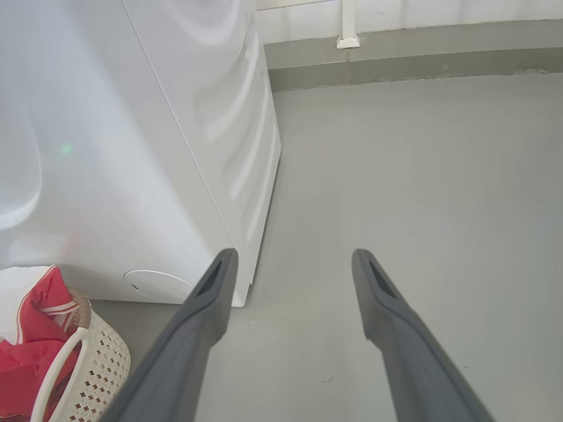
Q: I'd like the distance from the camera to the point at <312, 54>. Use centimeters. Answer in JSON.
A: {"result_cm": 83.7}
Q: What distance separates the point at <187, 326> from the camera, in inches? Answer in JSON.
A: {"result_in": 2.7}
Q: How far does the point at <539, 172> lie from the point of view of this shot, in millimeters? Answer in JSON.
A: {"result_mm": 514}
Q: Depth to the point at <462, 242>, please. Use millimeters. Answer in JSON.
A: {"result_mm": 445}
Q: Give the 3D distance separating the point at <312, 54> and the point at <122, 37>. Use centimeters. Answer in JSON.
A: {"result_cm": 76.2}
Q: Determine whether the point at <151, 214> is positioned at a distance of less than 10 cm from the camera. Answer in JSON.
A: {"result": false}
